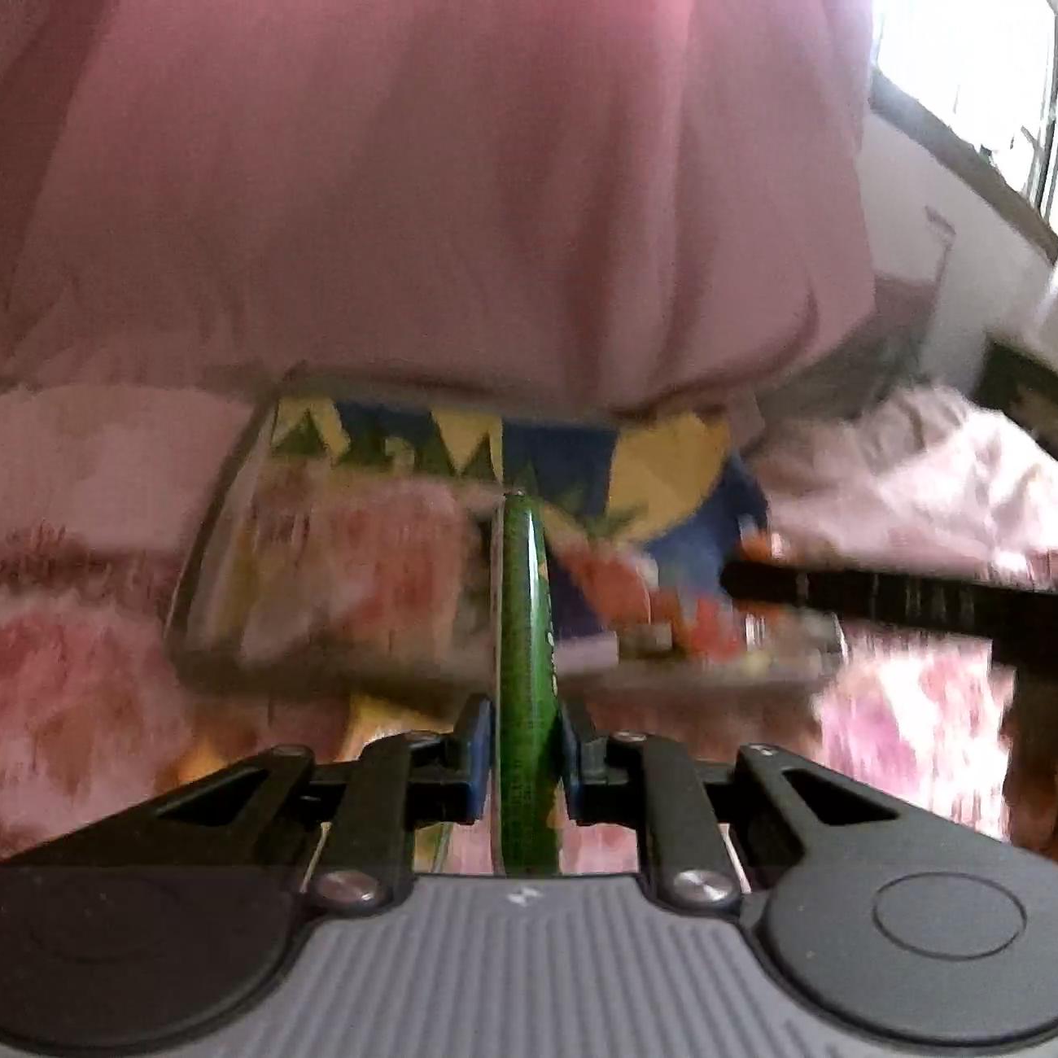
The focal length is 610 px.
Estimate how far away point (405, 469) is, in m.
0.42
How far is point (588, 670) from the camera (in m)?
0.27
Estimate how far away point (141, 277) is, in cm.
45.6
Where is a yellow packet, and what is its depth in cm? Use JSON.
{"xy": [387, 712], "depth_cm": 24.5}
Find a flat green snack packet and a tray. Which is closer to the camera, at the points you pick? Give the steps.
Flat green snack packet: at (524, 620), depth ≈ 15.6 cm
Tray: at (201, 570), depth ≈ 27.0 cm
Comparison: 15.6 < 27.0
Closer to the camera: flat green snack packet
